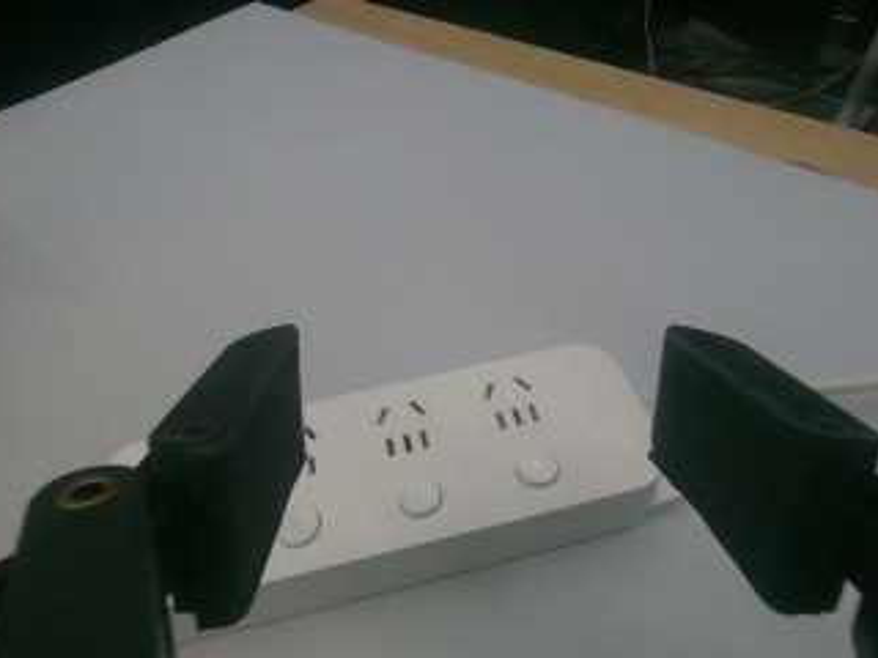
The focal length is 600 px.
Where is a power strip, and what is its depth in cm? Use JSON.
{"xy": [476, 467], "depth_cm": 20.7}
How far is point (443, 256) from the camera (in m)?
0.33
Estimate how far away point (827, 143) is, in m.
0.38
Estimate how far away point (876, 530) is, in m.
0.07
